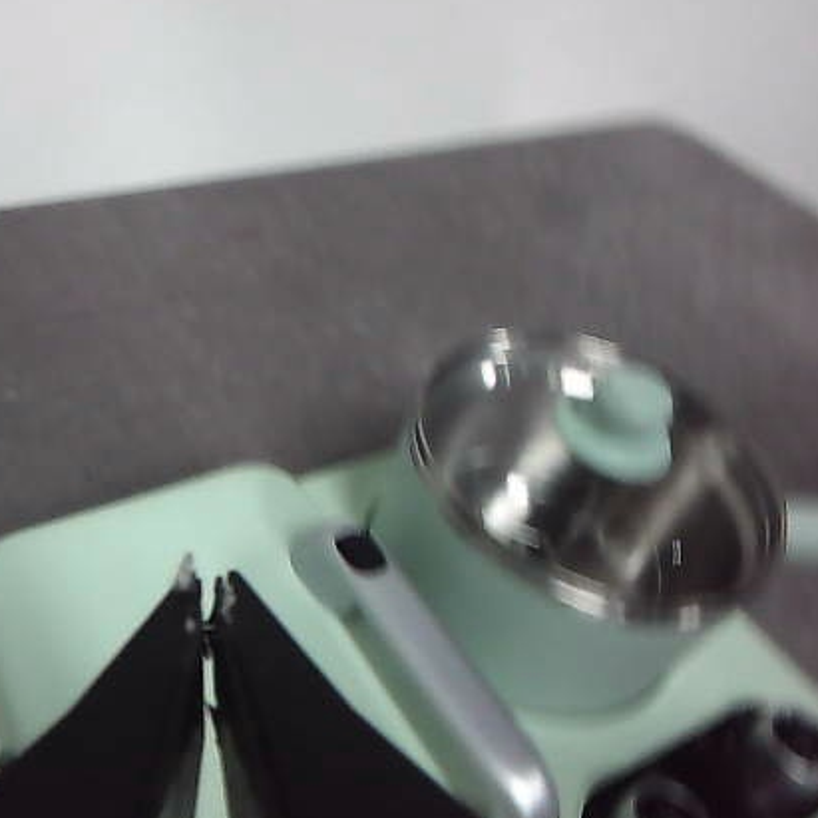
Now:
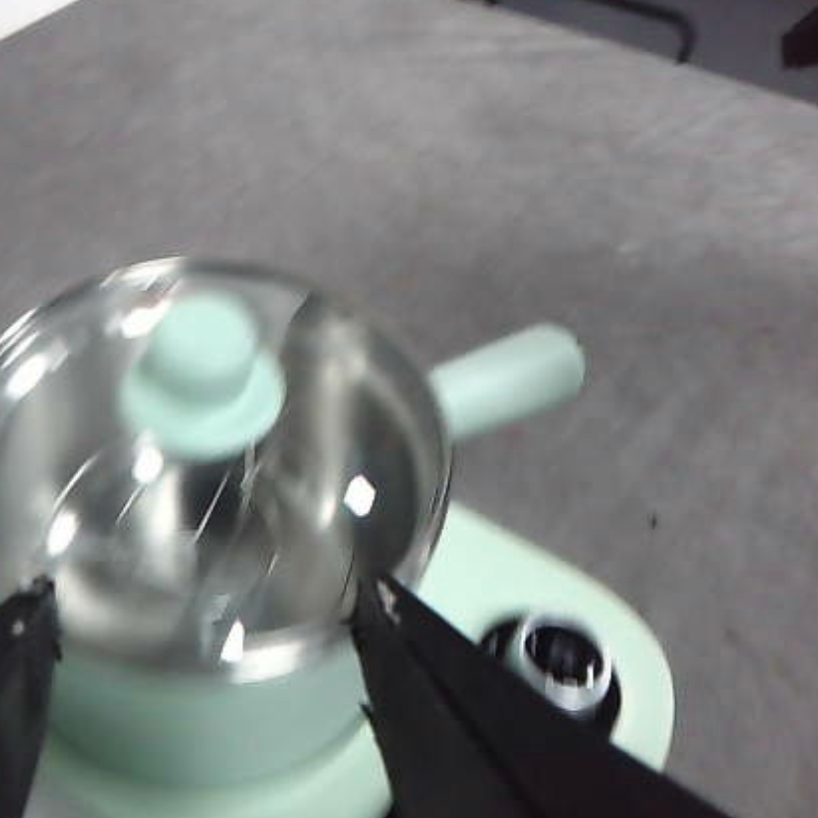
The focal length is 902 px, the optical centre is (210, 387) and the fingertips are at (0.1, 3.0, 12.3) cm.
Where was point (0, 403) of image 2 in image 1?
[467, 380]
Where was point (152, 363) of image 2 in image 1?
[591, 400]
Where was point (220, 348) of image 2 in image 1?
[648, 409]
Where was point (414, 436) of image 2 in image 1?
[748, 531]
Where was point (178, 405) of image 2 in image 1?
[599, 434]
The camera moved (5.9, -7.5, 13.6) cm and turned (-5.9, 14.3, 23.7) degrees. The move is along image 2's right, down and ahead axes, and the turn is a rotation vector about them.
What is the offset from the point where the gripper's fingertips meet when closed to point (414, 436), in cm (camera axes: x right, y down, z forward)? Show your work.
In image 1: (748, 531)
Lens distortion: small
With the camera's turn undone = (748, 531) rotated by (5.9, -14.3, -23.7) degrees = (475, 268)
Disparity in y = 268 - 436 = -168 px
Pixels from centre = 268 - 387 = -119 px
Depth = (focal length · move down - pixels from centre · move ahead) / disparity = (902 · (-7.5) - (-119) · 13.6) / (-168) = (-6765 - (-1618.4)) / (-168) = -5146.6 / (-168) = 30.6 cm
Right of the camera = (x - centre x) · depth / focal length = (414 - 210) · 30.6 / 902 = 6.9 cm
Down from the camera = (y - centre y) · depth / focal length = (436 - 387) · 30.6 / 902 = 1.7 cm
From the fingertips = (right, down, depth) - fingertips = (6.9, 1.7, 30.6) - (0.1, 3.0, 12.3) = (6.8, -1.3, 18.3) cm
If I closed now, would that point be between the fingertips? no
